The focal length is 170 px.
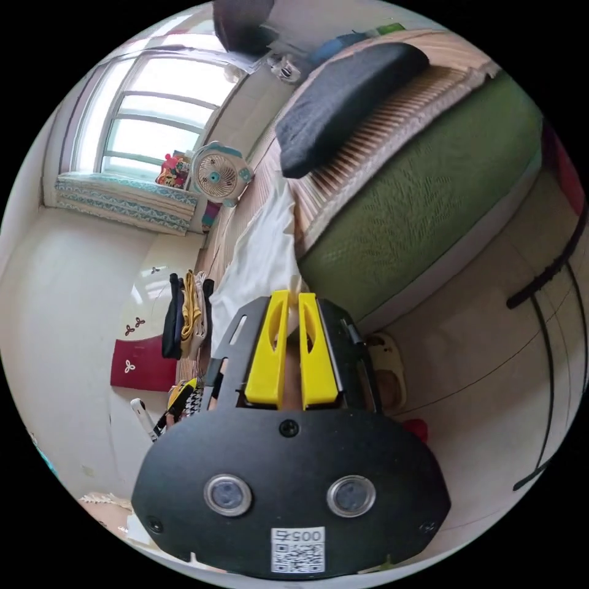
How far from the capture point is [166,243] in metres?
1.504

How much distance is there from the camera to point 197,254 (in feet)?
5.339

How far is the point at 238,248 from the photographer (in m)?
0.425

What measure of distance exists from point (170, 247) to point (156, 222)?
1.218 feet

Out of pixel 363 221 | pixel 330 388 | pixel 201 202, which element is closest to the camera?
pixel 330 388

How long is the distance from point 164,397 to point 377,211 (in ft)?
4.528

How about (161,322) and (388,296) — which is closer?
(388,296)

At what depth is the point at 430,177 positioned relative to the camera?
0.117m

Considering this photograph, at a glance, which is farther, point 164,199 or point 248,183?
point 164,199

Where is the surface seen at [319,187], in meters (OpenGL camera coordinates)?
(0.033, 0.157, -0.216)

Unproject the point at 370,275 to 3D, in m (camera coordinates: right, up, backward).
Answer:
(0.094, 0.028, -0.206)

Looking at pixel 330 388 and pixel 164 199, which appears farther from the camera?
pixel 164 199

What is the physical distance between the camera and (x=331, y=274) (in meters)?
0.225

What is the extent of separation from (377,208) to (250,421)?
0.674 ft

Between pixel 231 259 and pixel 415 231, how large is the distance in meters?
0.533

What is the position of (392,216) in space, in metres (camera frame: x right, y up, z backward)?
(0.104, 0.087, -0.157)

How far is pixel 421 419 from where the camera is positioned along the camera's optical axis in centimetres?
37.8

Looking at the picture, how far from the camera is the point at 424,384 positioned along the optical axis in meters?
0.415

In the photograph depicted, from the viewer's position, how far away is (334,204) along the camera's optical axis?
185 mm

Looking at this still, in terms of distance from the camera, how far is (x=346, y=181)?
0.173 m

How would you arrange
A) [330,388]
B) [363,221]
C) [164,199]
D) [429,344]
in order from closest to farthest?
[330,388] < [363,221] < [429,344] < [164,199]

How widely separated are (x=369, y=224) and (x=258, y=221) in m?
0.274

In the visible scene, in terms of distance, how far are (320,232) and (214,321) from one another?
1.635 ft
